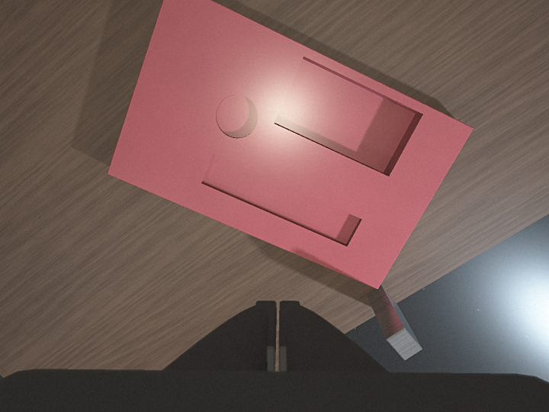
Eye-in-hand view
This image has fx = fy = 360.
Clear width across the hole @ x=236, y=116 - 2.9 cm
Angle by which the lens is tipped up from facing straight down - 16 degrees
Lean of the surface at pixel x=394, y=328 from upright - 1 degree
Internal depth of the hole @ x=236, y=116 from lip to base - 0.4 cm
